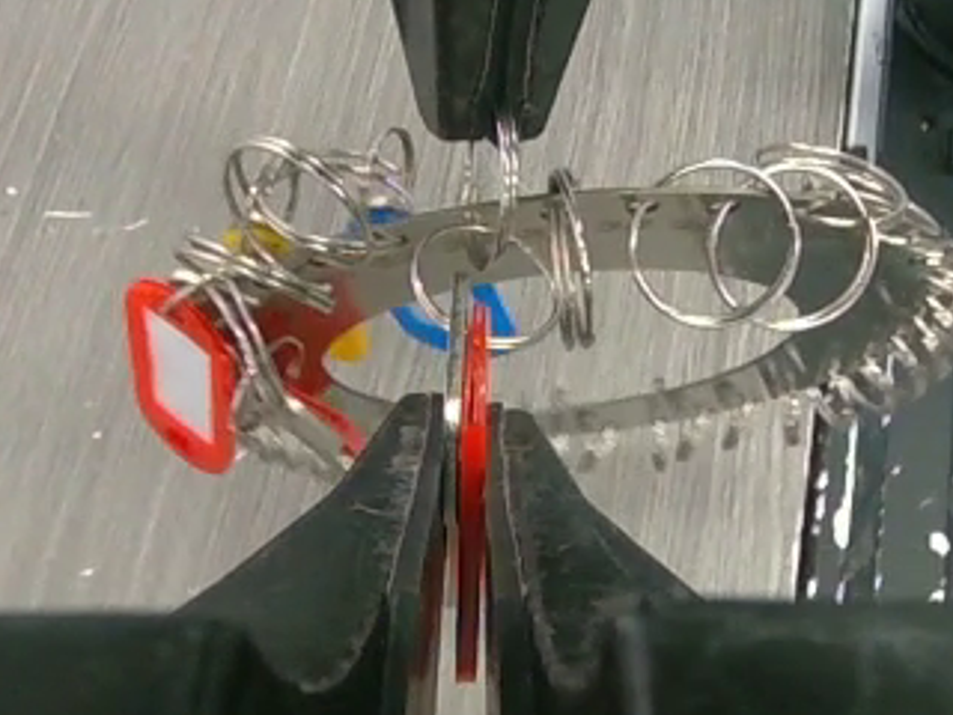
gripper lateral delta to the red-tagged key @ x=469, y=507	0.2 cm to the right
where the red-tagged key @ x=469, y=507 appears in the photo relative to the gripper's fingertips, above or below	below
